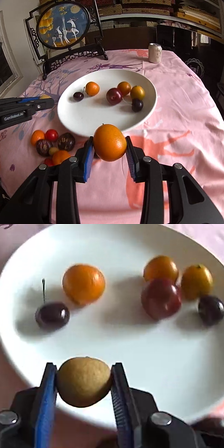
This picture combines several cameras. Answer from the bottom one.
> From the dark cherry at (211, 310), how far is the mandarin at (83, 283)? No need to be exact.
131 millimetres.
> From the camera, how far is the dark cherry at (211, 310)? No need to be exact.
238 millimetres.
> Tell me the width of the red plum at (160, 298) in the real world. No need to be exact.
35 millimetres.
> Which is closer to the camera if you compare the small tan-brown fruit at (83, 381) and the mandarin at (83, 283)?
The small tan-brown fruit.
